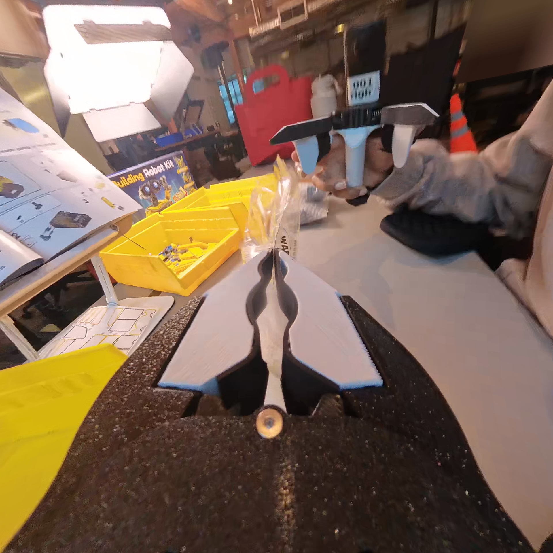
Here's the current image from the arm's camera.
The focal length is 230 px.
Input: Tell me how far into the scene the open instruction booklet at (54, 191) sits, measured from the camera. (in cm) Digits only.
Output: 31.9
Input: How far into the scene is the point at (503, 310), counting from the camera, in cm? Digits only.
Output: 27.4
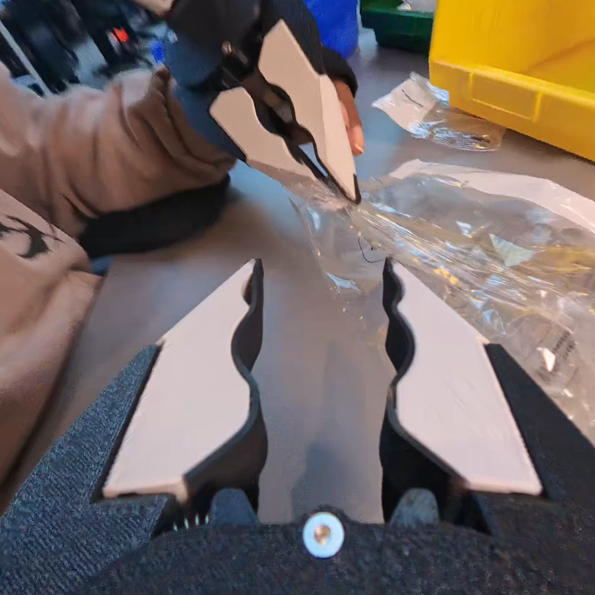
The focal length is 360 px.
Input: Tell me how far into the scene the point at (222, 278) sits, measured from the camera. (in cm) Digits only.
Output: 30.3
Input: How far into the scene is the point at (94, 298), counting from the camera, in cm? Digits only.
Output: 34.7
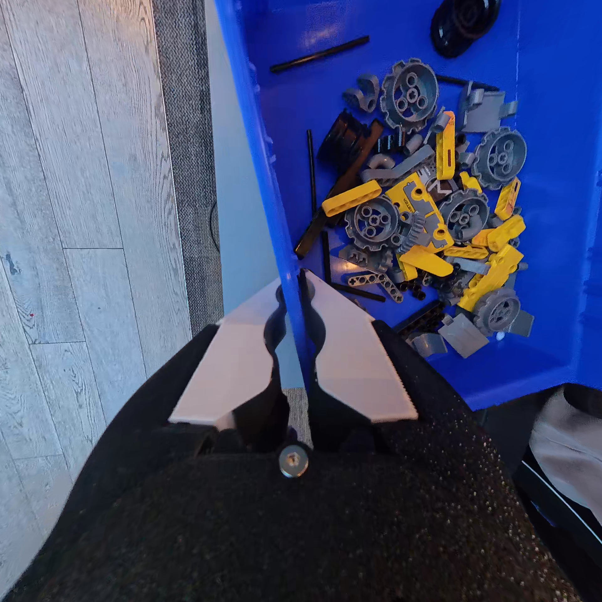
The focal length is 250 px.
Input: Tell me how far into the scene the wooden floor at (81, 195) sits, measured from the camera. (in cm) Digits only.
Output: 73.2
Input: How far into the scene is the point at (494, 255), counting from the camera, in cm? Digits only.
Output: 19.9
